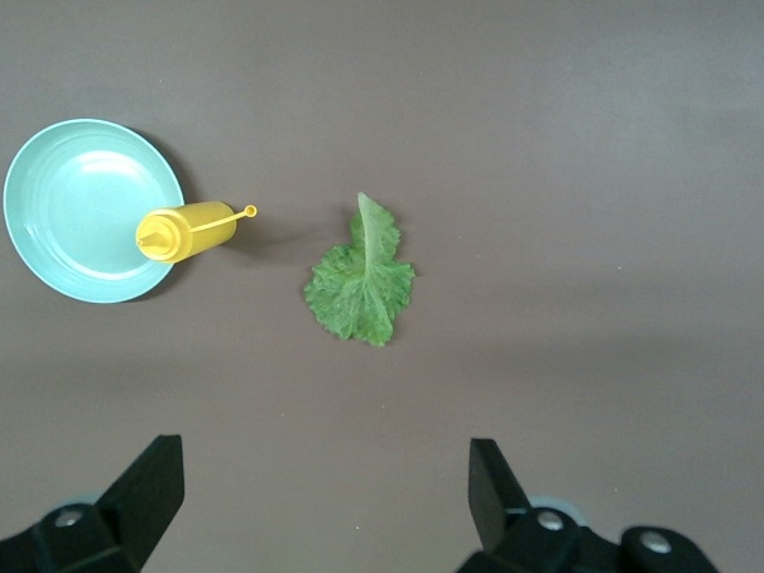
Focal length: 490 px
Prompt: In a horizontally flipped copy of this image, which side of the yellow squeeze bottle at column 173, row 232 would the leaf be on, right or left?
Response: Left.

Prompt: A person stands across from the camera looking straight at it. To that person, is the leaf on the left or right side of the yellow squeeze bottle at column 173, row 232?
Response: Left.

